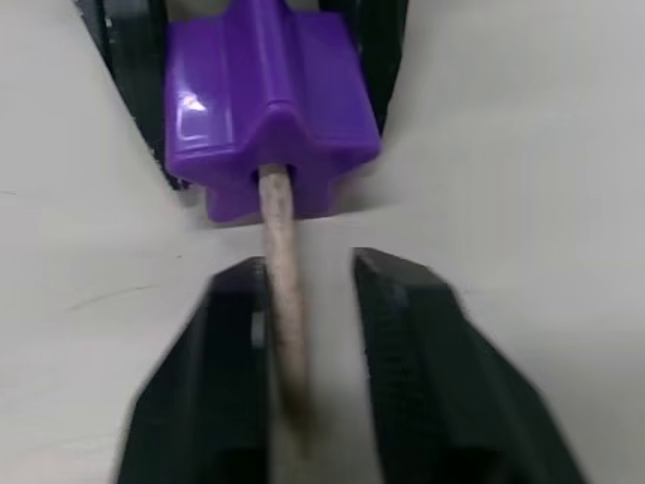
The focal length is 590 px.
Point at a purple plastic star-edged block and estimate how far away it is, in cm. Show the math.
Location: (264, 77)
Edge pixels: (166, 100), (366, 89)
Span in the image = sqrt((366 - 166)^2 + (100 - 89)^2) = 200 px
True span: about 3.4 cm
Depth = focal length * true span / span in the image = 590 * 3.4 / 200 = 10.0 cm
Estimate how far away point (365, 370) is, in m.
0.092
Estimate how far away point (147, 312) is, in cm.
10.2
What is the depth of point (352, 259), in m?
0.103
